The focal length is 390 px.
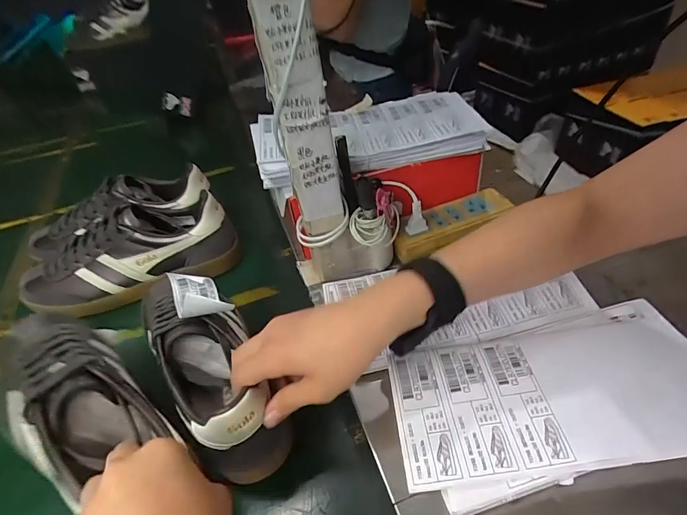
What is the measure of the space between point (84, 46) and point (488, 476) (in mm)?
1342

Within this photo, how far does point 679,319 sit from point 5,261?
1.657 m

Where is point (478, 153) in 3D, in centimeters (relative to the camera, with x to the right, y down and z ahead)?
(16.0, -12.3, 46.4)

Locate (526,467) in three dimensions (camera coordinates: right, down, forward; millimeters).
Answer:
(130, 149, 273)

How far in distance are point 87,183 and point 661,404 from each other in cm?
105.5

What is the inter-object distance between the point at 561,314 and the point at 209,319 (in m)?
0.335

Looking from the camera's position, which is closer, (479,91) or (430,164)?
(430,164)

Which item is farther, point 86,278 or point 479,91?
point 479,91

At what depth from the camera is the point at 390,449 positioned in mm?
320

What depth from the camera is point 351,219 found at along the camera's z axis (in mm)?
427

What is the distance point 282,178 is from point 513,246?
0.248 m

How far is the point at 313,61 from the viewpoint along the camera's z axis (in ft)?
1.020

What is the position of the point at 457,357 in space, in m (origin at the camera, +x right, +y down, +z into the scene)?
(0.102, 0.089, 0.348)

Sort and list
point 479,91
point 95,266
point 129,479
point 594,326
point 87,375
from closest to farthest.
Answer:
1. point 129,479
2. point 87,375
3. point 594,326
4. point 95,266
5. point 479,91

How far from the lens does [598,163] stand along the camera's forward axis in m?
1.703

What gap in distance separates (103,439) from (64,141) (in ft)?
2.826

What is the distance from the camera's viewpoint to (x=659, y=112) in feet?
4.734

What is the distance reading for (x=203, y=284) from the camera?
397 mm

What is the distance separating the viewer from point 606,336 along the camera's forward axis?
34.7cm

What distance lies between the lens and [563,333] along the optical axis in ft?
1.177

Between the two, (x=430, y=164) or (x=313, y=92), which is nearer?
(x=313, y=92)

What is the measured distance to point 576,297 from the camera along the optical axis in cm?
38.9

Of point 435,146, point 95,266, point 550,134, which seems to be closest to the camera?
point 435,146
